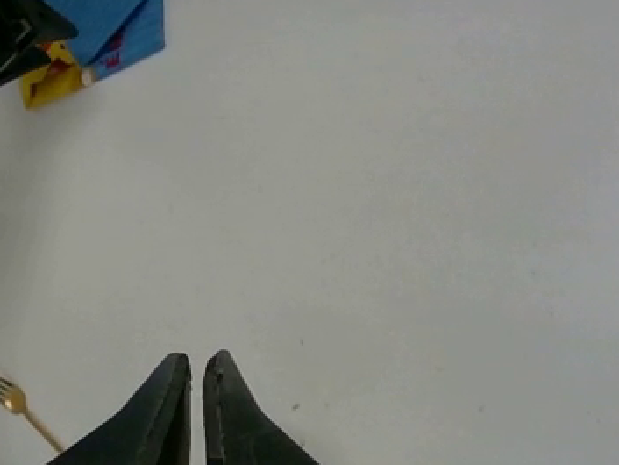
What is the distance between the camera and the table @ [448, 111]? Report lengths in mm.
494
What is the distance between the camera and the fork @ [13, 404]? Report lengths in mm.
615
What is the distance between the camera and the surface at [481, 183]? Report lengths in mm.
470
What is the distance between the camera and the surface at [348, 444]? Report lengths in mm.
469
